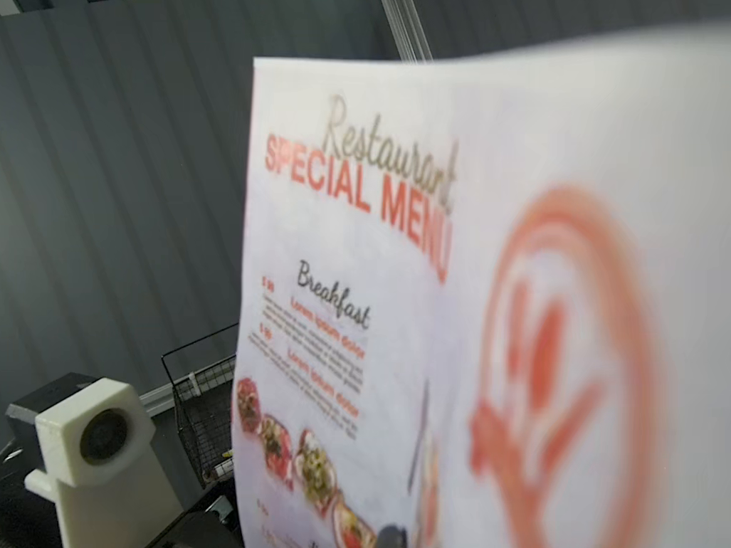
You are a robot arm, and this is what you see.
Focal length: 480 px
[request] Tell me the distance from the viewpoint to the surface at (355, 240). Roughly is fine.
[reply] Looks like 11 cm.
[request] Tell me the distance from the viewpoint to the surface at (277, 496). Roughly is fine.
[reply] Looks like 14 cm.
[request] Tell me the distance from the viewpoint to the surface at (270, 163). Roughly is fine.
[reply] Looks like 13 cm.
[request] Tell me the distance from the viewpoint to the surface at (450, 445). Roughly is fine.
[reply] Looks like 8 cm.
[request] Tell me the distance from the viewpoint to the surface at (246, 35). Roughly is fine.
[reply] Looks like 82 cm.
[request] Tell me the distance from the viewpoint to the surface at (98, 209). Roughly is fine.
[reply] Looks like 74 cm.
